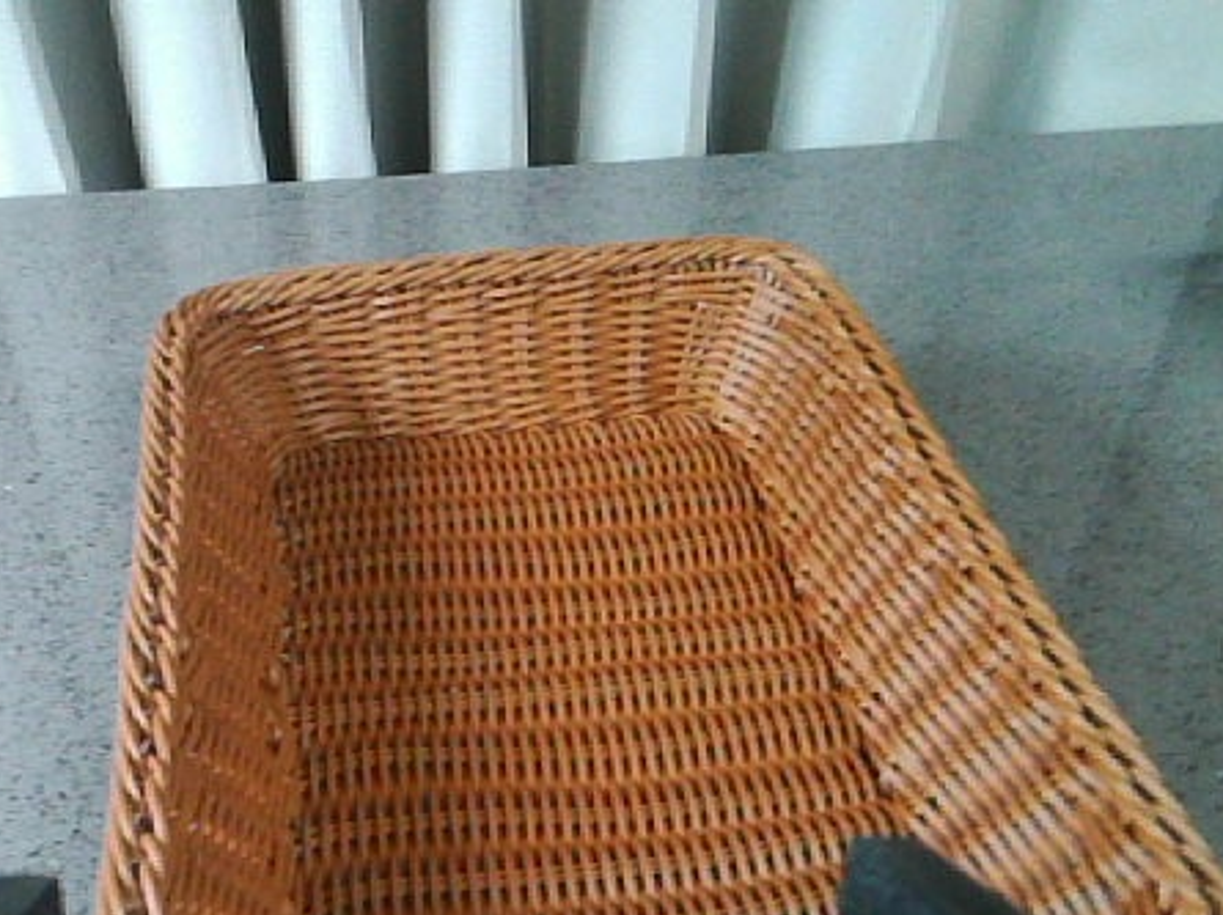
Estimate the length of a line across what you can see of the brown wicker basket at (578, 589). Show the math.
Real size: about 24.0 cm
Opposite edges: (116, 770), (1070, 645)
Size in pixels = sqrt((1070 - 116)^2 + (770 - 645)^2) = 962 px
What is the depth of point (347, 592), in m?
0.441
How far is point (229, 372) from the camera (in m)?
0.479
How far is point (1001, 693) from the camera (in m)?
0.354
